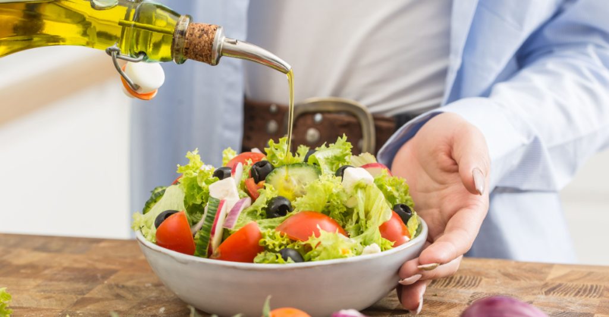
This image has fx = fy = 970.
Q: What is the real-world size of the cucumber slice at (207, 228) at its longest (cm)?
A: 3.8
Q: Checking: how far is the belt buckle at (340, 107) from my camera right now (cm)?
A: 88.6
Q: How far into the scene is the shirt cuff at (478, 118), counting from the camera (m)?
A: 0.803
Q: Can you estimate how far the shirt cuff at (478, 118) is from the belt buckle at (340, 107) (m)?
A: 0.139
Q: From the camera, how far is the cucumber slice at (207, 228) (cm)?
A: 61.2
